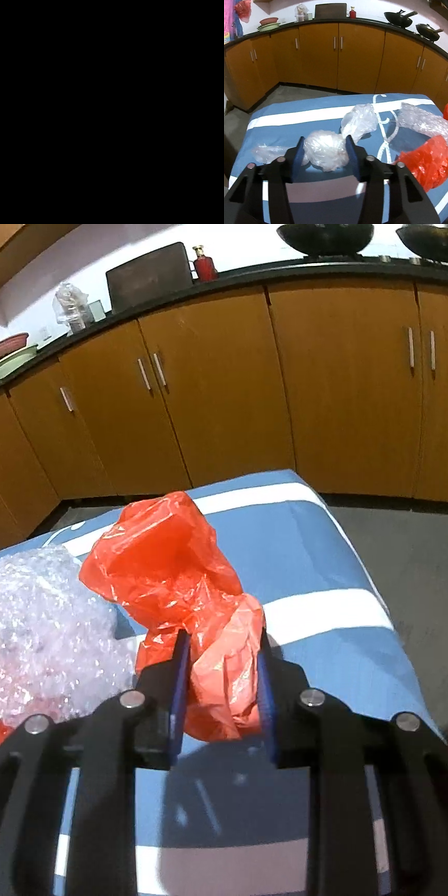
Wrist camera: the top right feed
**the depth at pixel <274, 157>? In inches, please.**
about 4.5 in

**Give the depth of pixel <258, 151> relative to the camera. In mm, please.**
about 116 mm

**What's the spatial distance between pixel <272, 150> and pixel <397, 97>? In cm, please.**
about 30.7 cm

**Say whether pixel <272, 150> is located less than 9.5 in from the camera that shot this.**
yes

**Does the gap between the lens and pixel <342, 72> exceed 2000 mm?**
no

